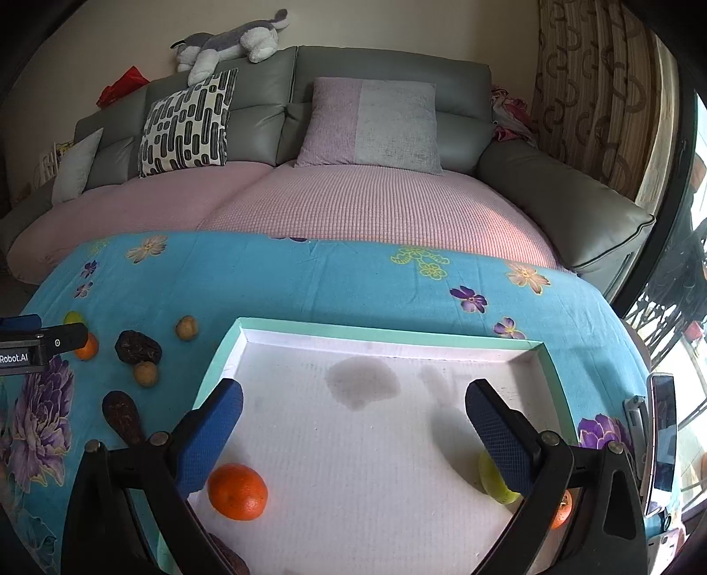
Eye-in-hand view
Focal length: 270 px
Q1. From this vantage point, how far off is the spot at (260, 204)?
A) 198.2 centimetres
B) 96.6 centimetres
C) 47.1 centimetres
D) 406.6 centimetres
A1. C

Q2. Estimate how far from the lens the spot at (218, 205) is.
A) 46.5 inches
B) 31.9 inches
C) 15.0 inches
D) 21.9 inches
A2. D

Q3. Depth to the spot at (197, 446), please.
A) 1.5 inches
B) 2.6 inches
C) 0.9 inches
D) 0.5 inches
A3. B

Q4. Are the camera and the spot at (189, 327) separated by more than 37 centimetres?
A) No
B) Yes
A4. A

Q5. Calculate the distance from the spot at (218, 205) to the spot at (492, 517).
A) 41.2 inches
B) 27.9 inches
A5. B

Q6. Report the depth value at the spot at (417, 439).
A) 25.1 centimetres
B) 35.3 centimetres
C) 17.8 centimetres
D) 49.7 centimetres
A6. C

